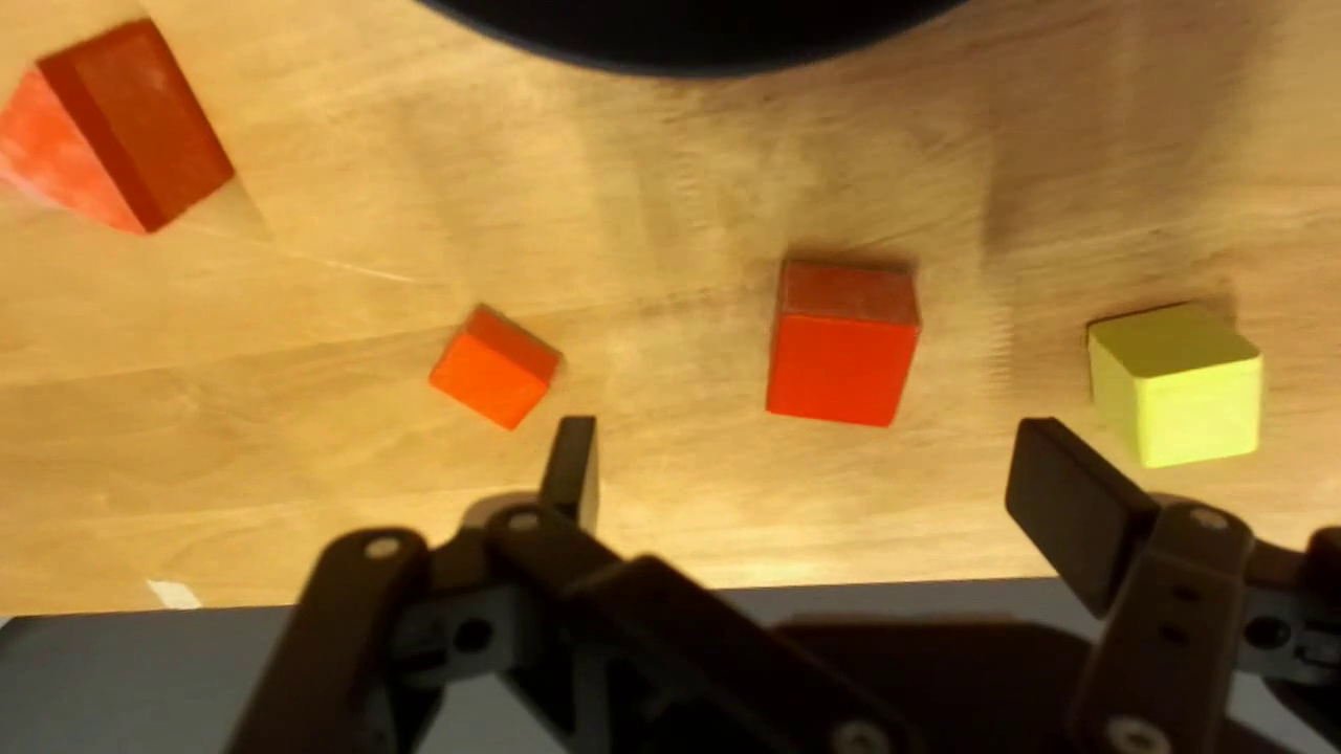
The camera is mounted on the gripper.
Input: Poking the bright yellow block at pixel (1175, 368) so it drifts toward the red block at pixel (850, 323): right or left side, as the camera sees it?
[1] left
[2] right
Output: 2
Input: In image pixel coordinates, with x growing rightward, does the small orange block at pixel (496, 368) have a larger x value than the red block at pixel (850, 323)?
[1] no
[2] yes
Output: 1
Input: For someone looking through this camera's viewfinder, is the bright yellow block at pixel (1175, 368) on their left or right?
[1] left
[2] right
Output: 2
